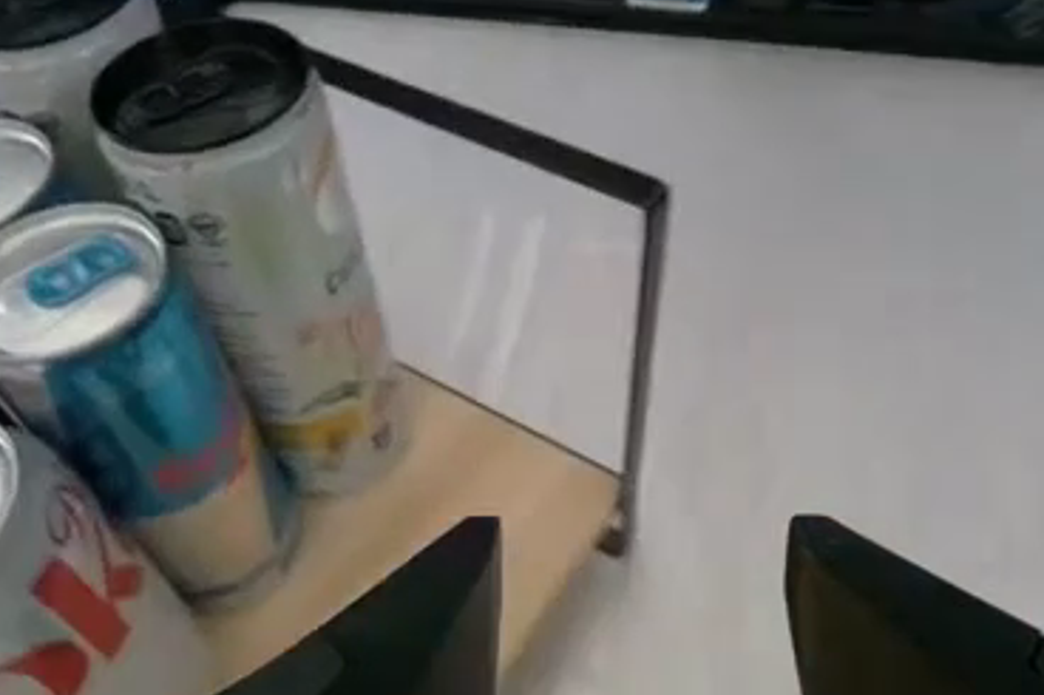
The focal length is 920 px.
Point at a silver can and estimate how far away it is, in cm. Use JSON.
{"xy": [211, 103], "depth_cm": 22.1}
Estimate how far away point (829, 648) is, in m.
0.09
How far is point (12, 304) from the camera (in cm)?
21.3
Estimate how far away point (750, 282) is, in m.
0.45
